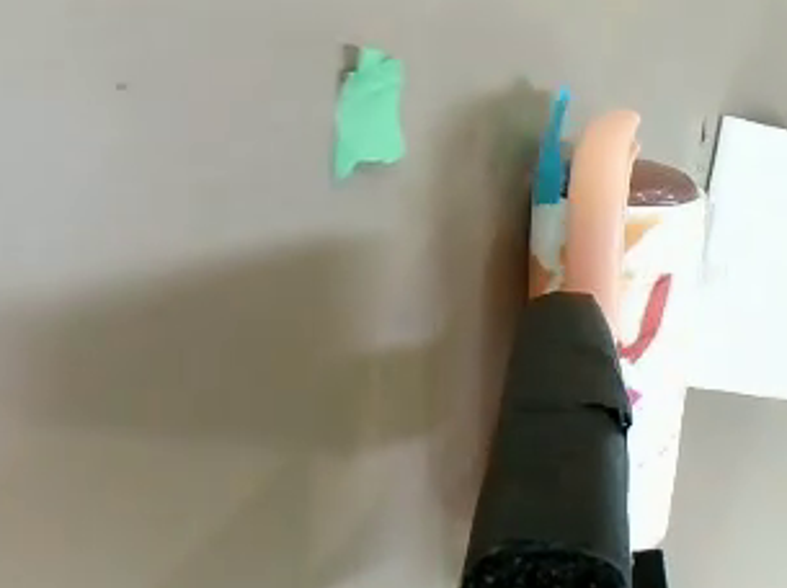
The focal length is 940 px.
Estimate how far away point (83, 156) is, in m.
0.14
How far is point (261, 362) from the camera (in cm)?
18.3
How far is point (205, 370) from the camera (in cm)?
17.2
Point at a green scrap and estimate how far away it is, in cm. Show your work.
Location: (367, 114)
Endpoints: (368, 47), (368, 166)
Size in pixels = 166 − 47 = 119 px
Actual size ≈ 2.5 cm
Depth = focal length × actual size ÷ size in pixels = 940 × 2.5 ÷ 119 = 19.7 cm
